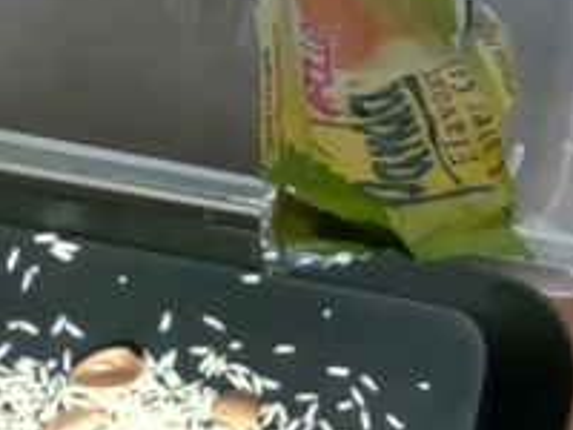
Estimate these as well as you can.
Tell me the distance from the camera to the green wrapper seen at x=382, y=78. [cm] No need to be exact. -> It's roughly 19 cm from the lens.
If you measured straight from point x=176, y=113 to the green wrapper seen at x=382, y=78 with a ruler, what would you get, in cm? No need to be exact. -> Just about 9 cm.
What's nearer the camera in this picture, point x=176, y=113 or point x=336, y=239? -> It looks like point x=336, y=239 is nearer.
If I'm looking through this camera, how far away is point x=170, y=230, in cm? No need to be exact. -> Roughly 26 cm from the viewpoint.
